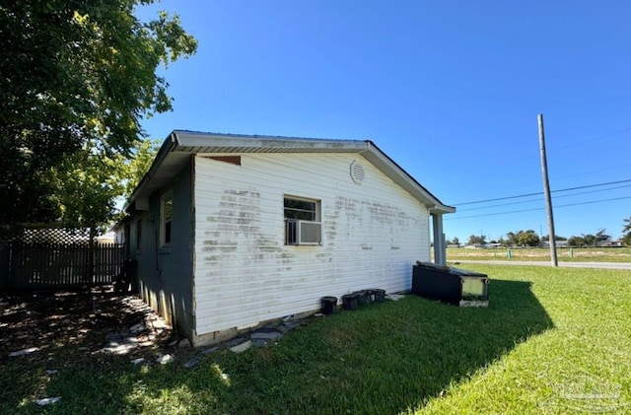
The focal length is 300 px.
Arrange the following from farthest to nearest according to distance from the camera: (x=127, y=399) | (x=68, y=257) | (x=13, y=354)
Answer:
1. (x=68, y=257)
2. (x=13, y=354)
3. (x=127, y=399)

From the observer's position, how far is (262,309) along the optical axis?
524cm

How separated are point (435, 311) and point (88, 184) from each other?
9.02 m

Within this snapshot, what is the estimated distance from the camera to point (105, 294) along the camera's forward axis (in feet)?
30.9

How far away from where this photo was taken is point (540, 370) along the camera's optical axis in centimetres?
357

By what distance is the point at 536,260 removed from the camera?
2400 cm

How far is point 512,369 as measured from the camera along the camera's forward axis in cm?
362

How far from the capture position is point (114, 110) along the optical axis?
21.5ft

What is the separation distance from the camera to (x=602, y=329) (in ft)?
16.9

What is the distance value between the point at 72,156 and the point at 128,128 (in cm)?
255

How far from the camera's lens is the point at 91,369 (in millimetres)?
3773

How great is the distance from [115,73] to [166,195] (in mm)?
2805

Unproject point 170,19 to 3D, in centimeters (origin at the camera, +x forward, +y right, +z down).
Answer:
(888, -438, -567)

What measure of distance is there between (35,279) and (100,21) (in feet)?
30.6

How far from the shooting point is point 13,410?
2834 millimetres

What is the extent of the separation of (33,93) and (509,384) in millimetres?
7633

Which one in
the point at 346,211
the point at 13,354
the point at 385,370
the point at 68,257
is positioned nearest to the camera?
the point at 385,370

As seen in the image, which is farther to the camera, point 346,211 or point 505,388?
point 346,211

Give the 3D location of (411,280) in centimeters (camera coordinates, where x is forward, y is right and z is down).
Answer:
(931, 303, 230)

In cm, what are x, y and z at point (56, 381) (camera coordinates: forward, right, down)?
(343, -301, 203)

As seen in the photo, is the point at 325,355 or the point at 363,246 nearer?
the point at 325,355

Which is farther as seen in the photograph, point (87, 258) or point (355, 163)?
point (87, 258)

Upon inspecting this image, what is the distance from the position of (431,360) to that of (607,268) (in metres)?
17.5
